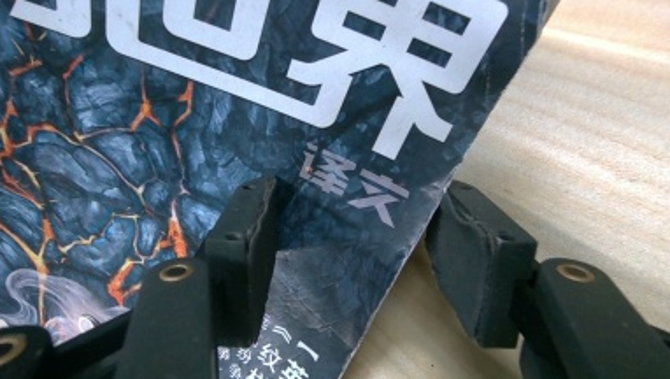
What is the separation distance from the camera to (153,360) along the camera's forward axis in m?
0.05

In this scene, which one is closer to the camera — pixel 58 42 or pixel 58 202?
pixel 58 42

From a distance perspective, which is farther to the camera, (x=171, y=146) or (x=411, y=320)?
(x=411, y=320)

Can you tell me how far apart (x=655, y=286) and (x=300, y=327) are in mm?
88

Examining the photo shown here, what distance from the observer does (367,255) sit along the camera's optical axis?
93 millimetres

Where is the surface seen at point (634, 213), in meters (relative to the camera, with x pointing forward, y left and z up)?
(0.102, -0.078, -0.006)

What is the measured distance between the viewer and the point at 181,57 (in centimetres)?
8.6

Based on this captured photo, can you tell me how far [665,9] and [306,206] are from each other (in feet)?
0.40

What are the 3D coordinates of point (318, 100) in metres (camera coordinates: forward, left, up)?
(0.084, 0.004, 0.020)

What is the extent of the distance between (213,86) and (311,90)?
24 millimetres

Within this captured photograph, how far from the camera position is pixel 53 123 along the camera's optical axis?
3.95 inches

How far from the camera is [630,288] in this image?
0.10 meters

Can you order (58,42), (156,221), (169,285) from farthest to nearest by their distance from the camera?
1. (156,221)
2. (58,42)
3. (169,285)

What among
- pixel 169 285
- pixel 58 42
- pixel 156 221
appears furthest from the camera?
pixel 156 221

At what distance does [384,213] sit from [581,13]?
10.0cm

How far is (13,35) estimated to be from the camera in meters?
0.09

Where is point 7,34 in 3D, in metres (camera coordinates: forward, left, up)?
(0.086, 0.078, 0.037)

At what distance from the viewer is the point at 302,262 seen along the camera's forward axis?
9.9 cm

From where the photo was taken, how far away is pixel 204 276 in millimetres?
64

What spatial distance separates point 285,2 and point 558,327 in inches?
3.00

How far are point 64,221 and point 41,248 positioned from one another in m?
0.01

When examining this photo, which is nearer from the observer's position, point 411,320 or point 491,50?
point 491,50

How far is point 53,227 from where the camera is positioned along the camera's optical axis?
112 mm
